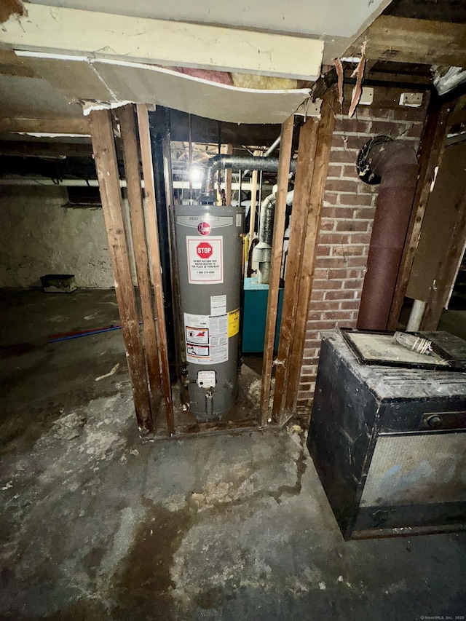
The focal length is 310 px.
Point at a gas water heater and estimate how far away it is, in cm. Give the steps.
Pixel: (210, 303)
Edge pixels: (208, 204), (211, 418)
Span in the image = √((211 − 208)² + (418 − 204)²) = 214 px
Actual span ≈ 156.1 cm
Depth = focal length × actual span ÷ span in the image = 310 × 156.1 ÷ 214 = 226.1 cm
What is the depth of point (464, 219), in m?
2.13
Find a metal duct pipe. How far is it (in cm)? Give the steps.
Pixel: (385, 223)
Edge pixels: (376, 328), (392, 140)
Span in the image = √((392 − 376)² + (328 − 140)²) = 189 px
Actual span ≈ 115.6 cm
Depth = focal length × actual span ÷ span in the image = 310 × 115.6 ÷ 189 = 189.6 cm
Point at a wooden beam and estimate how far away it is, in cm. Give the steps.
Pixel: (156, 260)
Edge pixels: (139, 103), (171, 432)
Span in the image = √((171 − 139)² + (432 − 103)²) = 331 px
Actual span ≈ 193.8 cm
Depth = focal length × actual span ÷ span in the image = 310 × 193.8 ÷ 331 = 181.5 cm
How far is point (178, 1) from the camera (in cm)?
116.7
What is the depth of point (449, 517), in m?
1.74
